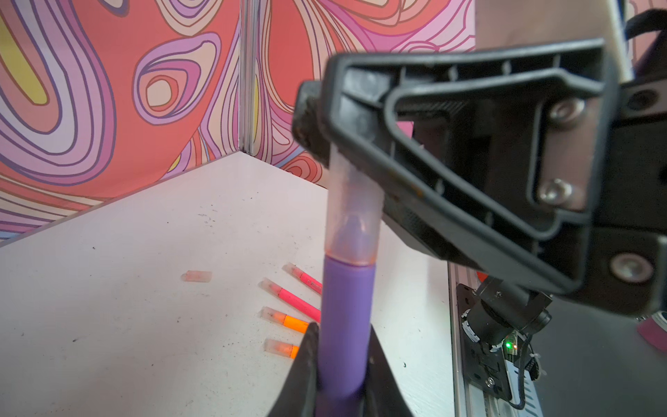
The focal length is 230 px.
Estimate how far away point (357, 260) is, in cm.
6.2
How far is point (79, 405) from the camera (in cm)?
24.8
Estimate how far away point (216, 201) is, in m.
0.560
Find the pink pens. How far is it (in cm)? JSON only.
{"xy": [291, 297], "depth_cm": 38.9}
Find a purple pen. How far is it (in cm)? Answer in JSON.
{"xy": [344, 306], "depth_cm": 6.3}
